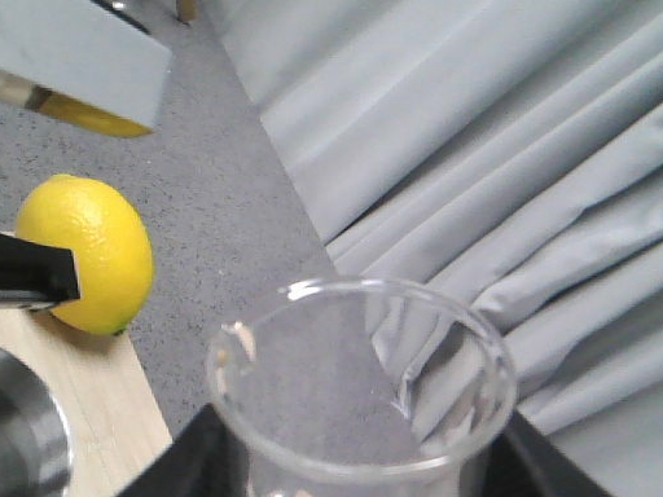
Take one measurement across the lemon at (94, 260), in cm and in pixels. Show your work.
True size ≈ 8.7 cm
Edges: (54, 175), (125, 326)
Size in pixels = √((125 - 54)² + (326 - 175)²) = 167 px
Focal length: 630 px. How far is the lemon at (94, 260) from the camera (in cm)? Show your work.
Distance = focal length · true size / size in pixels = 630 · 8.7 / 167 = 32.8 cm
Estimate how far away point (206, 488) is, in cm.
9.1
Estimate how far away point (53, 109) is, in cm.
14.2
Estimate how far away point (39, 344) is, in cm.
32.8
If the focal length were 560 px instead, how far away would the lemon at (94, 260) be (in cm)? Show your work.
Distance = focal length · true size / size in pixels = 560 · 8.7 / 167 = 29.2 cm
